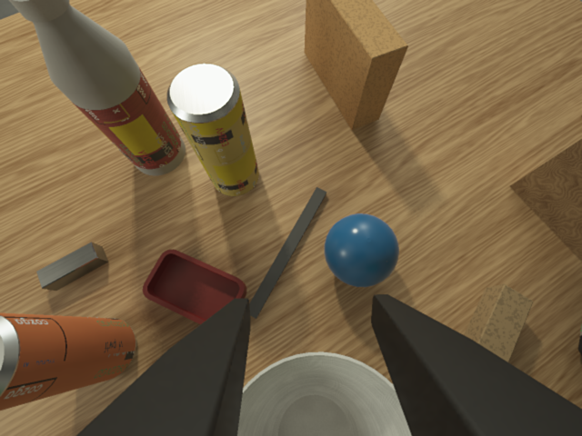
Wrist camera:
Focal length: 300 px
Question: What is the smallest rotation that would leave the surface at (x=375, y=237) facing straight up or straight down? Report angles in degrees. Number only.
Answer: 11

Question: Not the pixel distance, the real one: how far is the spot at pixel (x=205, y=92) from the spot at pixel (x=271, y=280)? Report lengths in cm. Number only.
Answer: 17.6

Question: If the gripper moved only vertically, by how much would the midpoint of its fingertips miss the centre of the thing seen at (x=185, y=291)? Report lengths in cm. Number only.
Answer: 10.5

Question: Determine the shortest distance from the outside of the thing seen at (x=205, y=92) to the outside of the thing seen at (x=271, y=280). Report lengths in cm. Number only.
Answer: 6.0

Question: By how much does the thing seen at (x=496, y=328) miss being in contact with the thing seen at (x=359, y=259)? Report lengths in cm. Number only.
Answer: 8.8

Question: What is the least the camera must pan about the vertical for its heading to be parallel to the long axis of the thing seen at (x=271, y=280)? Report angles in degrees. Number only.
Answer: 31

